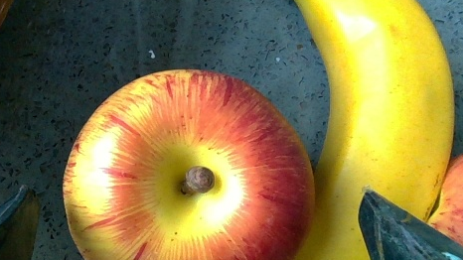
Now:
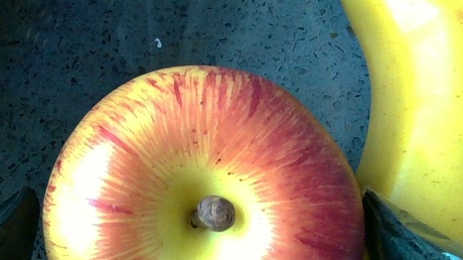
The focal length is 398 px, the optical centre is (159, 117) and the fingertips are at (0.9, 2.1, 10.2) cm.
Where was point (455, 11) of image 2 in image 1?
[388, 25]
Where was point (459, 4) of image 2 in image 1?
[391, 20]
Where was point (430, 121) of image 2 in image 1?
[370, 112]
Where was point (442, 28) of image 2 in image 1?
[379, 38]
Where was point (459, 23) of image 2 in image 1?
[391, 35]
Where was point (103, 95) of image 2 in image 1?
[106, 99]
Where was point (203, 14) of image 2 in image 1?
[189, 29]
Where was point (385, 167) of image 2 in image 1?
[338, 150]
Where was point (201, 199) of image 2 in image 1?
[188, 169]
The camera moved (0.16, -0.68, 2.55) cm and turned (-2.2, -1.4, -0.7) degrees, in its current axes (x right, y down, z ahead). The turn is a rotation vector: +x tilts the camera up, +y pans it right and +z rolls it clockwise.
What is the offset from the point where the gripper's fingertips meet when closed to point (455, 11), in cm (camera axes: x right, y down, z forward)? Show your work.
In image 1: (388, 25)
Lens distortion: small
With the camera's turn undone = (388, 25) rotated by (2.2, 1.4, 0.7) degrees = (405, 10)
Disparity in x = 405 - 455 = -50 px
Pixels from centre = 405 - 159 = 246 px
Depth = (focal length × move right - pixels from centre × move ahead) / disparity = (398 × 0.16 - 246 × 2.55) / (-50) = (63.68 - 627.3) / (-50) = -563.62 / (-50) = 11.3 cm
Right of the camera = (x - centre x) × depth / focal length = (455 - 159) × 11.3 / 398 = 8.4 cm
Down from the camera = (y - centre y) × depth / focal length = (11 - 117) × 11.3 / 398 = -3.0 cm
From the fingertips = (right, down, depth) - fingertips = (8.4, -3.0, 11.3) - (0.9, 2.1, 10.2) = (7.5, -5.1, 1.1) cm
Between the fingers? no
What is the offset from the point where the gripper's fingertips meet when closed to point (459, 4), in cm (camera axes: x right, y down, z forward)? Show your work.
In image 1: (391, 20)
Lens distortion: small
With the camera's turn undone = (391, 20) rotated by (2.2, 1.4, 0.7) degrees = (408, 5)
Disparity in x = 408 - 459 = -51 px
Pixels from centre = 408 - 159 = 249 px
Depth = (focal length × move right - pixels from centre × move ahead) / disparity = (398 × 0.16 - 249 × 2.55) / (-51) = (63.68 - 634.95) / (-51) = -571.27 / (-51) = 11.2 cm
Right of the camera ≈ 8.6 cm
Down from the camera ≈ -3.2 cm
From the fingertips = (right, down, depth) - fingertips = (8.6, -3.2, 11.2) - (0.9, 2.1, 10.2) = (7.7, -5.3, 1.0) cm
Between the fingers? no
